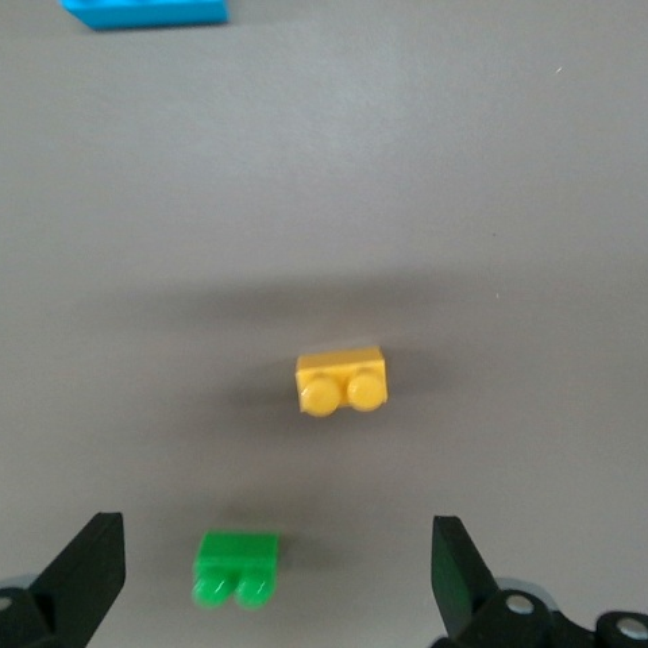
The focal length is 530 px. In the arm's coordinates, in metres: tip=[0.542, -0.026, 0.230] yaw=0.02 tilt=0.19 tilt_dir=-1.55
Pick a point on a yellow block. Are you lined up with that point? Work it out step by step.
Yellow block: pixel (343, 384)
Spot straight below the gripper: (299, 323)
Error right in the image ≈ 0.031 m
Error up in the image ≈ -0.034 m
Image right, in the arm's axes = (cos(yaw), sin(yaw)) = (cos(0.02), sin(0.02)) = (1.000, 0.020)
Image up, in the arm's axes = (-sin(yaw), cos(yaw)) = (-0.020, 1.000)
Move = error right × image right + error up × image up = 0.031 × (1.000, 0.020) + (-0.034) × (-0.020, 1.000) = (0.032, -0.033) m
New position = tip + move = (0.542, -0.026) + (0.032, -0.033) = (0.574, -0.059) m
Distance to move = √(0.032² + (-0.033)²) = 0.046 m
Lined up (within 0.02 m)? 0.046 ≥ 0.02, so no
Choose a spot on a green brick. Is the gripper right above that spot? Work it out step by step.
Green brick: pixel (238, 567)
Spot straight below the gripper: (299, 323)
Error right in the image ≈ -0.053 m
Error up in the image ≈ -0.185 m
Image right, in the arm's axes = (cos(yaw), sin(yaw)) = (cos(0.02), sin(0.02)) = (1.000, 0.020)
Image up, in the arm's axes = (-sin(yaw), cos(yaw)) = (-0.020, 1.000)
Move = error right × image right + error up × image up = -0.053 × (1.000, 0.020) + (-0.185) × (-0.020, 1.000) = (-0.049, -0.186) m
New position = tip + move = (0.542, -0.026) + (-0.049, -0.186) = (0.493, -0.212) m
Distance to move = √((-0.049)² + (-0.186)²) = 0.192 m
Lined up (within 0.02 m)? 0.192 ≥ 0.02, so no
